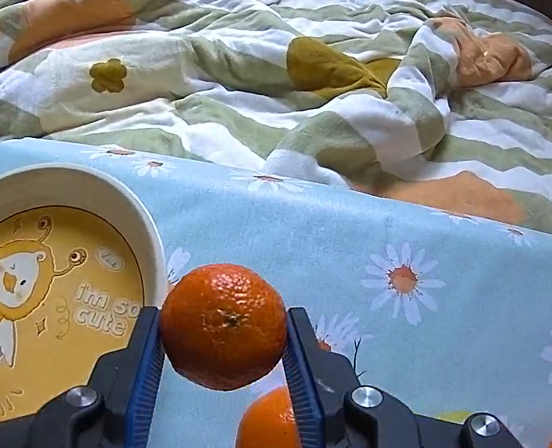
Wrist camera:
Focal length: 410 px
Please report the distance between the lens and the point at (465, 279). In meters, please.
0.247 meters.
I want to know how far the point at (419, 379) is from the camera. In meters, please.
0.213 meters.
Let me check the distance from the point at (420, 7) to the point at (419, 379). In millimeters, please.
810 millimeters.
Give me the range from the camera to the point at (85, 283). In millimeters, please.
232 millimeters.
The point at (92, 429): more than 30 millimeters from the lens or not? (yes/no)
Yes.
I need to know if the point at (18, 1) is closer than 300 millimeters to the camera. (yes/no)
No.
